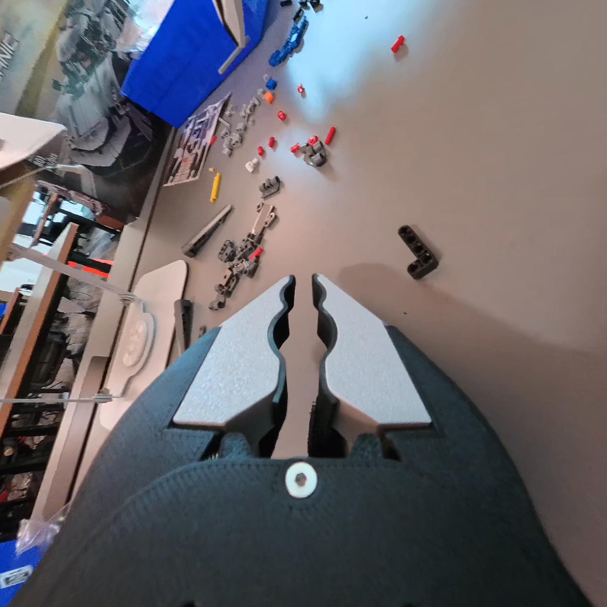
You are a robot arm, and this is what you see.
Point (x=472, y=19) — depth? Give it in mm.
=> 169
please estimate depth for point (x=509, y=428)
Give it in mm.
=> 105
What's the length of the vector from point (x=70, y=455) to point (x=509, y=428)? Give it in mm.
=> 586
Which is the closer of the two, point (x=58, y=297) or point (x=70, y=455)?
=> point (x=70, y=455)
So how far away from us is point (x=175, y=63) in this picture? Give it in mm.
=> 419
